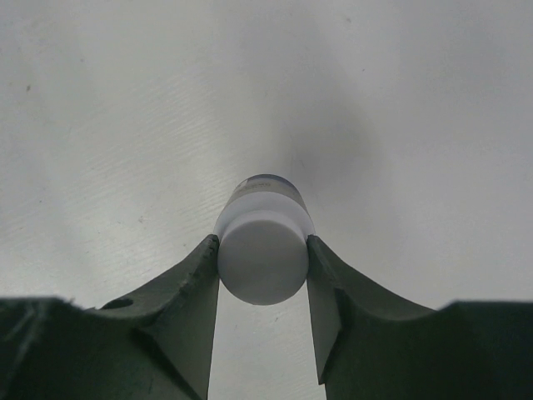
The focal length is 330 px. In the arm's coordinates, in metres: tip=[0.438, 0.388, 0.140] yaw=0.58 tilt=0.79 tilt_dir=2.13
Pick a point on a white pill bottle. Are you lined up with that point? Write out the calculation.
White pill bottle: at (263, 227)
Going straight down, the gripper lands at: (264, 240)
Offset right in the image ≈ -0.001 m
Offset up in the image ≈ 0.009 m
Image right, in the arm's axes = (cos(yaw), sin(yaw)) = (cos(0.58), sin(0.58)) = (0.836, 0.548)
Image up, in the arm's axes = (-sin(yaw), cos(yaw)) = (-0.548, 0.836)
Move = offset right × image right + offset up × image up = -0.001 × (0.836, 0.548) + 0.009 × (-0.548, 0.836) = (-0.006, 0.007) m
New position = tip + move = (0.438, 0.388) + (-0.006, 0.007) = (0.432, 0.395) m
Length of the move = √((-0.006)² + 0.007²) = 0.009 m
Lined up (within 0.02 m)? 0.009 < 0.02, so yes
